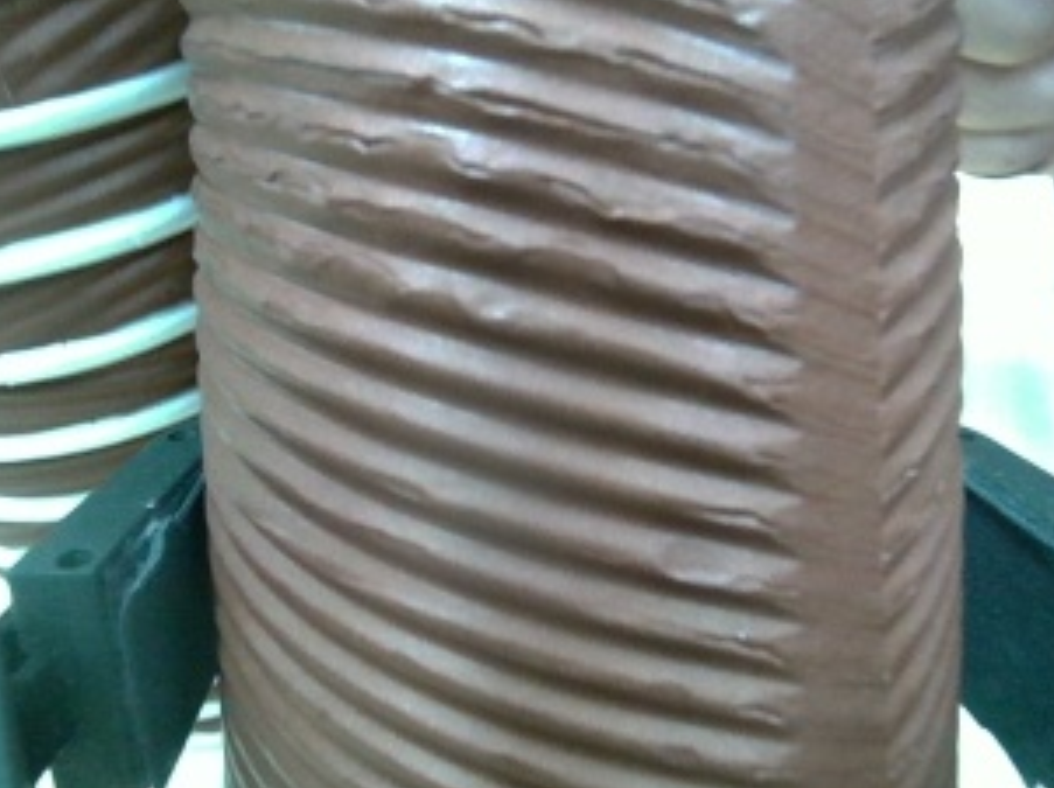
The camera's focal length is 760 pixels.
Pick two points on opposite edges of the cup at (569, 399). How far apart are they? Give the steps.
Physical size ≈ 6.3 cm
Opposite edges: (204, 399), (957, 399)
Size in the image = 957 − 204 = 753 px
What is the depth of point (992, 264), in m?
0.352
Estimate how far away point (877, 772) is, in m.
0.056
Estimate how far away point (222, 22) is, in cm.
6.1
